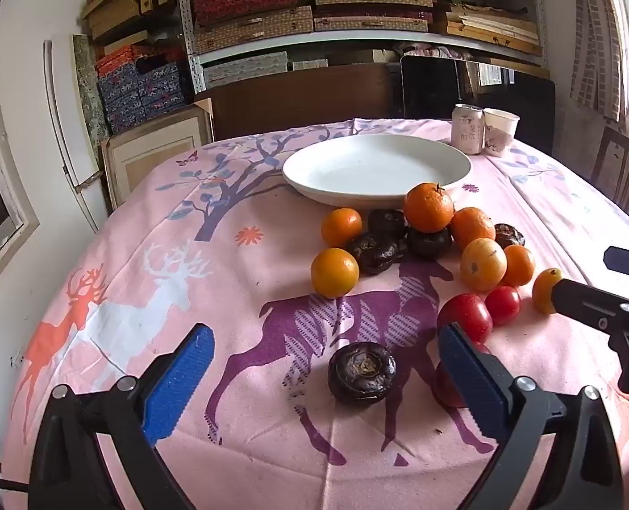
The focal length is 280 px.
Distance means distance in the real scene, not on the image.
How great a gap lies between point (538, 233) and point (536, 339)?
15.6 centimetres

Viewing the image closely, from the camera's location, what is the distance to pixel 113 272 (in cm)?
26.3

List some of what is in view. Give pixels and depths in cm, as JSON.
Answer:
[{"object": "lone dark fruit", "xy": [362, 372], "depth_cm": 14.6}]

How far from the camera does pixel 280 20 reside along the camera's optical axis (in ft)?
2.767

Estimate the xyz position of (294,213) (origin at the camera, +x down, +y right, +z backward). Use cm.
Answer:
(-4.9, -2.4, -32.0)

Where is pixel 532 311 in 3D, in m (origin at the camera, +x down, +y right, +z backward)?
(0.048, 0.179, -0.170)

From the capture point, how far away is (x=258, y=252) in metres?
0.273

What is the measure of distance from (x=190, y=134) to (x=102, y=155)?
0.544 metres

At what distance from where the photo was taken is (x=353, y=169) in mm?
392

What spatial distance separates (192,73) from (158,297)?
1.205 m

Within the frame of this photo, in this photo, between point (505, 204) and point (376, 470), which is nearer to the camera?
point (376, 470)

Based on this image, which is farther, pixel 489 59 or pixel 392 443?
pixel 489 59

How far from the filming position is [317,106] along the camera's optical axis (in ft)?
3.566

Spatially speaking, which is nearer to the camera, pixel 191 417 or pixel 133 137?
pixel 191 417

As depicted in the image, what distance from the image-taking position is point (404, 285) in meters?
0.217

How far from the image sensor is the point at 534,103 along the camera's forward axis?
918 millimetres

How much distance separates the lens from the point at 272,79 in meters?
1.017

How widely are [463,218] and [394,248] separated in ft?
0.228
